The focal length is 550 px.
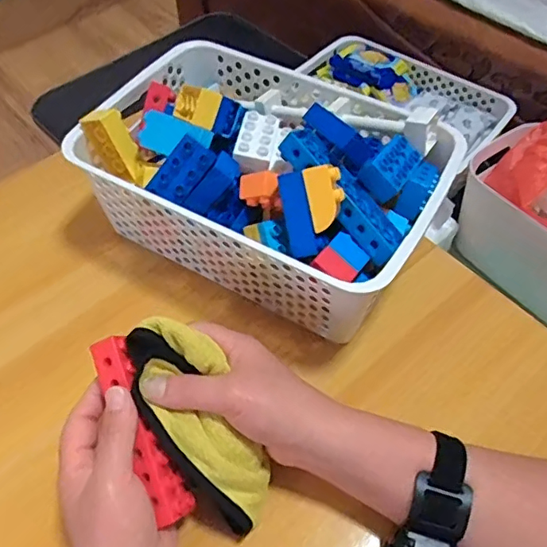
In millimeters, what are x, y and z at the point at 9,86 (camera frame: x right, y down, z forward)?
(-768, -545, 1605)

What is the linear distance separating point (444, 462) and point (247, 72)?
16.19 inches

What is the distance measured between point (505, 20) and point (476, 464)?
0.698 metres

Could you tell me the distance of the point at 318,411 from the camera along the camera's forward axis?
36.6 centimetres

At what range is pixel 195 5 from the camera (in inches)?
50.48

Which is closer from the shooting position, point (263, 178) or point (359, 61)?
point (263, 178)

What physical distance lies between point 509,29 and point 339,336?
600mm

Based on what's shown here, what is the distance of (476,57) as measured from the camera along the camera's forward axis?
82.6cm

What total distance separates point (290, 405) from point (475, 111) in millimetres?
659

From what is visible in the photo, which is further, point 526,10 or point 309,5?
point 309,5

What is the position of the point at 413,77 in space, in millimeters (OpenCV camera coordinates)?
(228, -318, 894)

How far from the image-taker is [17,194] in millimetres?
599

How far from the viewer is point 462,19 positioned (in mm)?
836

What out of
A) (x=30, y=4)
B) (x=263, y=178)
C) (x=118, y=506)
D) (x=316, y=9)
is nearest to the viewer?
(x=118, y=506)

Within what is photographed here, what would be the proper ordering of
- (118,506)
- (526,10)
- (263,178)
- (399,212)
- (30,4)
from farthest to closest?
(30,4), (526,10), (399,212), (263,178), (118,506)

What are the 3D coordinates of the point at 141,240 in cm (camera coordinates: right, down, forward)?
(-12.8, -3.2, 53.4)

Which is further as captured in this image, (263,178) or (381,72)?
(381,72)

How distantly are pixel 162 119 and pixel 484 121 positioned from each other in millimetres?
570

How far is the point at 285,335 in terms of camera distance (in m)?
0.491

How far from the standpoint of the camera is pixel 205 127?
0.474 m

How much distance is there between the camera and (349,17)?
941 millimetres

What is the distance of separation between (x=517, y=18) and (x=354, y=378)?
24.50 inches

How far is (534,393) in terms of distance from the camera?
46.4 cm
